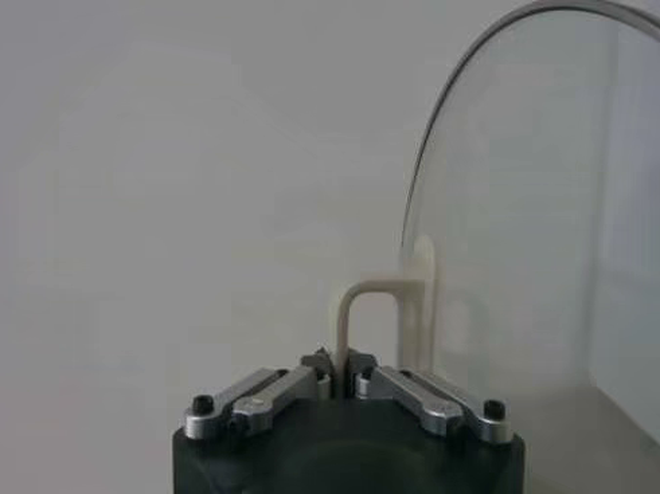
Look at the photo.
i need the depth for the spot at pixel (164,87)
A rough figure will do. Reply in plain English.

Around 56cm.

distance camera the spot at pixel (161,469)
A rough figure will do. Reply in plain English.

It's 66cm away.

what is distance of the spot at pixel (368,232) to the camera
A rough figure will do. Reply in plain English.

It's 57cm away.

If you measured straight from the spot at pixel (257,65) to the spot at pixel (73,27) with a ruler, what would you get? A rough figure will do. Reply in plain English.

Around 25cm, point to point.

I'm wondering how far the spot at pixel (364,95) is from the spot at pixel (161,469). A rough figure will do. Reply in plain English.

roughly 61cm

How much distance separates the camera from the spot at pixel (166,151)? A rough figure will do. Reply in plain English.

It's about 57cm away.

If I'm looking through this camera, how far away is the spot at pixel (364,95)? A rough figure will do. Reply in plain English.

54cm from the camera.

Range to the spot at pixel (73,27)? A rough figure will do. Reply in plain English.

56cm from the camera.

